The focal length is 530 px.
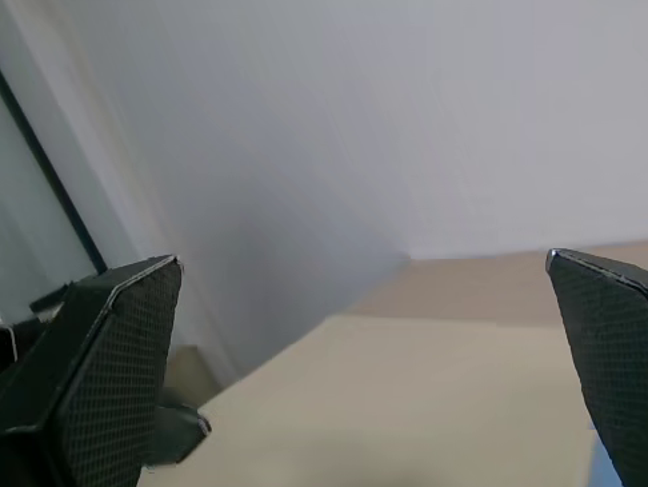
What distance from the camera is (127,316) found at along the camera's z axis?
7.3 cm

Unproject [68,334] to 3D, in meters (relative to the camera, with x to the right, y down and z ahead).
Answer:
(-0.032, 0.011, 0.065)

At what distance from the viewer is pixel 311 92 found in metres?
0.876

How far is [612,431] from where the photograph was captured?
83mm

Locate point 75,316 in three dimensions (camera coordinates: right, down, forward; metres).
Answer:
(-0.032, 0.010, 0.068)

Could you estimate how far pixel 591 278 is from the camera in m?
0.088

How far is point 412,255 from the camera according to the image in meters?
0.901

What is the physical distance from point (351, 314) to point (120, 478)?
739 millimetres

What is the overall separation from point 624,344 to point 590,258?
1.9 cm

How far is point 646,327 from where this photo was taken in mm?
74

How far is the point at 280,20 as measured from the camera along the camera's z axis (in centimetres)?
84.6

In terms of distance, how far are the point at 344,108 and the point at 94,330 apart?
2.678ft

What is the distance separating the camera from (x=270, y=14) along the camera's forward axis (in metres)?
0.855

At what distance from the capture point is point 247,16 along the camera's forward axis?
35.04 inches

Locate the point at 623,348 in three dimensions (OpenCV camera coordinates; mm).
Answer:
(45, 16, 79)
